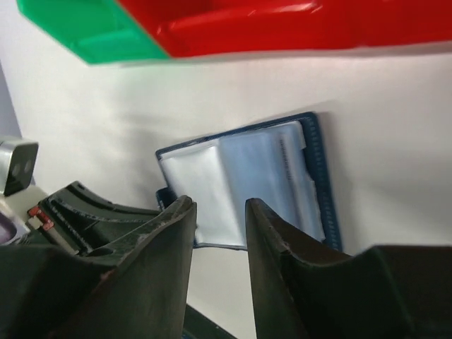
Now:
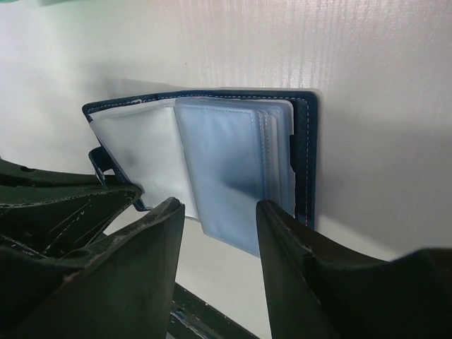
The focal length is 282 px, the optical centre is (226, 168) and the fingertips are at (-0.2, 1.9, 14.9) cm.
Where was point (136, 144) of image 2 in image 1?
[192, 179]
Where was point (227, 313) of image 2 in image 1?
out of view
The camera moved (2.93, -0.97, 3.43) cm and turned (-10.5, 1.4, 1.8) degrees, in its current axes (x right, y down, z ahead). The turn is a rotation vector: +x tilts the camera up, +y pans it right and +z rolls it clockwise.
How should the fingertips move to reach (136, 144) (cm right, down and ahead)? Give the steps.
Same point in image 1: (192, 179)
Lens distortion: small
Corrected for the turn = (192, 179) rotated by (10.5, -1.4, -1.8) degrees = (184, 128)
Disparity in x = 184 - 136 = 48 px
Pixels from centre = 184 - 226 = -42 px
Depth = (focal length * move right - pixels from centre * move ahead) / disparity = (282 * 2.93 - (-42) * 3.43) / 48 = (826.26 - (-144.06)) / 48 = 970.32 / 48 = 20.2 cm
Right of the camera = (x - centre x) * depth / focal length = (136 - 226) * 20.2 / 282 = -6.4 cm
Down from the camera = (y - centre y) * depth / focal length = (144 - 168) * 20.2 / 282 = -1.7 cm
From the fingertips = (right, down, depth) - fingertips = (-6.4, -1.7, 20.2) - (-0.2, 1.9, 14.9) = (-6.2, -3.6, 5.3) cm
Would the fingertips close on that exact spot? no
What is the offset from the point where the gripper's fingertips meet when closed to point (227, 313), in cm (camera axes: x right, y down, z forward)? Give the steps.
Same point in image 1: out of view, so can't triangulate
Depth by eye: about 26.6 cm
Right of the camera: about 0.0 cm
Down from the camera: about 13.8 cm
From the fingertips = (right, down, depth) - fingertips = (0.0, 13.8, 26.6) - (-0.2, 1.9, 14.9) = (0.2, 11.9, 11.7) cm
Would the fingertips close on that exact spot? no
